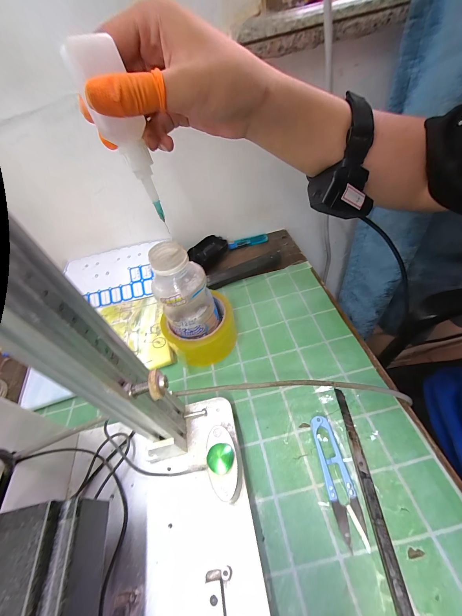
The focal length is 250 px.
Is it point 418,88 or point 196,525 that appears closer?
point 196,525

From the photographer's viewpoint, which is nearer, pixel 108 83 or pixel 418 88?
pixel 108 83

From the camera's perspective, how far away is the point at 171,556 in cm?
20.5

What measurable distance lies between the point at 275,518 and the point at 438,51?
1.740 feet

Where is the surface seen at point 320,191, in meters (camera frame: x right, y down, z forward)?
(0.088, -0.114, 0.246)

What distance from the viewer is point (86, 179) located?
388 mm

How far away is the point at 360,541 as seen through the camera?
0.683ft

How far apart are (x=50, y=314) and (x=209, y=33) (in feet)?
0.694

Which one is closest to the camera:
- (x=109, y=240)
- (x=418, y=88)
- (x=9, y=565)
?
(x=9, y=565)

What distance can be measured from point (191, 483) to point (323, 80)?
0.512m

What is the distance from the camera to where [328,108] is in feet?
0.737

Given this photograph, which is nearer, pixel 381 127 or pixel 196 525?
pixel 196 525

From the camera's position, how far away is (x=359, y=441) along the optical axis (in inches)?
9.94

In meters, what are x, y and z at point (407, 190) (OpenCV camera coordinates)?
(0.196, -0.130, 0.278)

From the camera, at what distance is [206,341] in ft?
1.012

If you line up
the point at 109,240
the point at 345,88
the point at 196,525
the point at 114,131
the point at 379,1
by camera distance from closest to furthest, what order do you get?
the point at 114,131 → the point at 196,525 → the point at 379,1 → the point at 345,88 → the point at 109,240

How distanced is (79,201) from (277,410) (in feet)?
1.433

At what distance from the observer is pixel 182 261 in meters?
0.259

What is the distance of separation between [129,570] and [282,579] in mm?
125

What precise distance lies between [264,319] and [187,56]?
28.6 centimetres

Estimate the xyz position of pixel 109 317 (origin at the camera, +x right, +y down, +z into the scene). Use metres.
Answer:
(-0.195, 0.015, 0.401)

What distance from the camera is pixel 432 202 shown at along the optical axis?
0.292 metres

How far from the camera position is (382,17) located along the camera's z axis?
28.5 cm
